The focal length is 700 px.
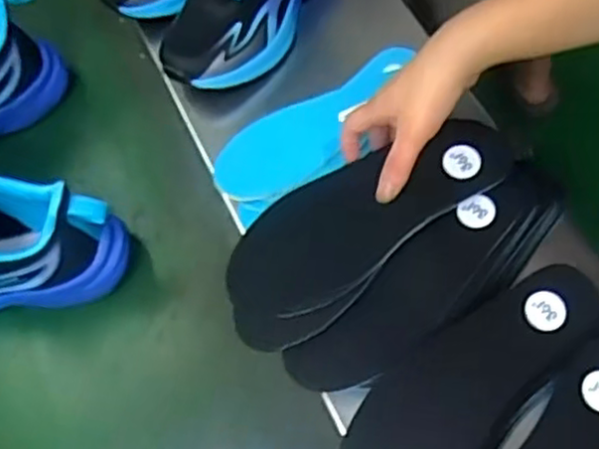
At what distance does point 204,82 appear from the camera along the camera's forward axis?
62.3 centimetres

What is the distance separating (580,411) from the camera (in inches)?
18.09

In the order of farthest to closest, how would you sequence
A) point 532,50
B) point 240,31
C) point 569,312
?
point 240,31 → point 569,312 → point 532,50

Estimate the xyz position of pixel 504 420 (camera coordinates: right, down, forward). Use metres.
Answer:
(0.138, 0.133, 0.465)

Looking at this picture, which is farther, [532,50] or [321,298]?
[321,298]

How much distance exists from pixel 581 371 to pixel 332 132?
0.280 meters

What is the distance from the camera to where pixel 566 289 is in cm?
48.4

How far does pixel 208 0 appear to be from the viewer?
619 mm

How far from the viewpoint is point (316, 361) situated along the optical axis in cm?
48.7

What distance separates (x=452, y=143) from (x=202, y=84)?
9.06 inches

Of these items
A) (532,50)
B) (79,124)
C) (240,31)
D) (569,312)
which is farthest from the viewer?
(79,124)

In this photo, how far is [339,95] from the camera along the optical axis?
616 millimetres

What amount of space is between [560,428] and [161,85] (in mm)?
474

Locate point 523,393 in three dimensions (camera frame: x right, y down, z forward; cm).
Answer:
(15.2, 11.5, 46.7)

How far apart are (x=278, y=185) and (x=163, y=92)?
17.7 centimetres

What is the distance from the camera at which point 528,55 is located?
43.9 centimetres

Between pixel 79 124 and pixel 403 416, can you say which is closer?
pixel 403 416

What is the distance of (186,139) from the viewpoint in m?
0.675

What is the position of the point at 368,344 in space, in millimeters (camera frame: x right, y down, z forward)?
(48, 83, 487)

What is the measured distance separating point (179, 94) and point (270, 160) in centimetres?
11.2

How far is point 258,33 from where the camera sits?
646mm

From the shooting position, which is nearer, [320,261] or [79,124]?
[320,261]

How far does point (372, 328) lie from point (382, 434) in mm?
71
